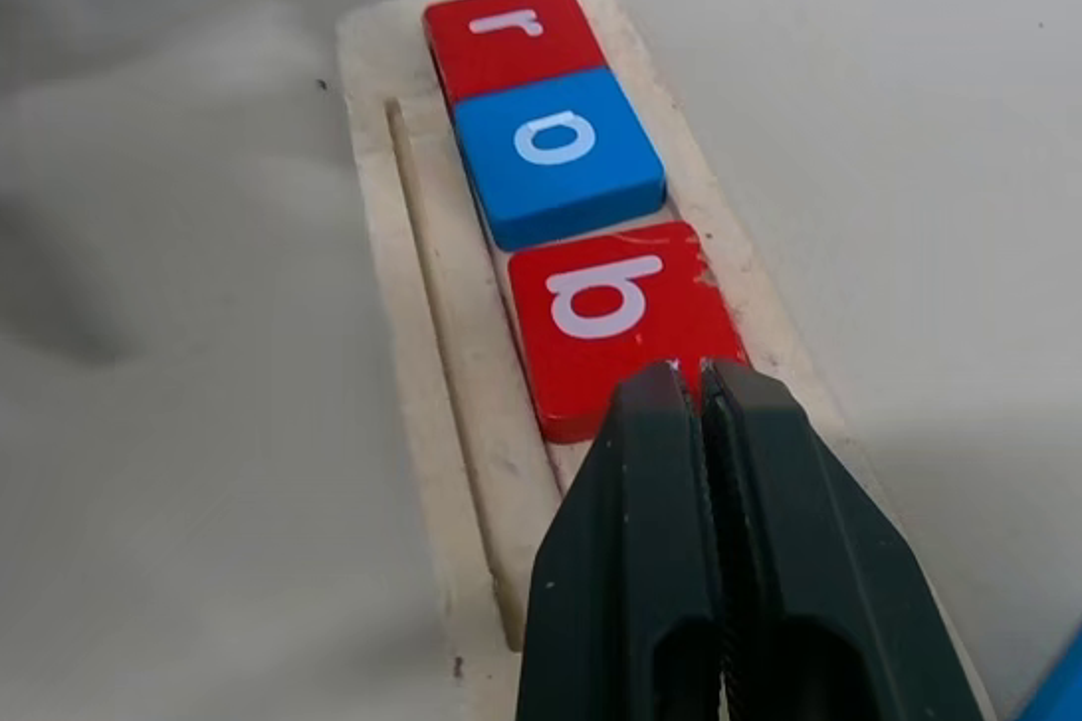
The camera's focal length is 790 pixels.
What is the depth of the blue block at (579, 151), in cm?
13.7
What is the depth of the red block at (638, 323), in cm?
11.7
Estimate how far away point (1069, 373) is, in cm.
11.9
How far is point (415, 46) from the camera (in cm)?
16.4
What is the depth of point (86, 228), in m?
0.142
